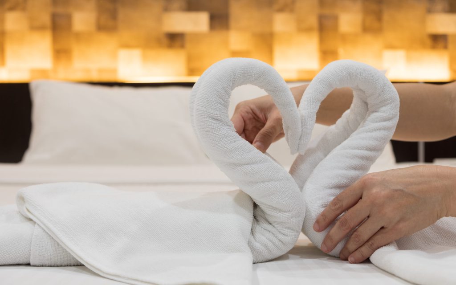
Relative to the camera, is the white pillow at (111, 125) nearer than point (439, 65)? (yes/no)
yes

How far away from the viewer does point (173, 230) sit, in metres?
0.891 m

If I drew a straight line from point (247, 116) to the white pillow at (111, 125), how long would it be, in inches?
35.1 in

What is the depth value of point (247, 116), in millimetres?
1108 mm

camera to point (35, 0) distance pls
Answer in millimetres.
2479 mm

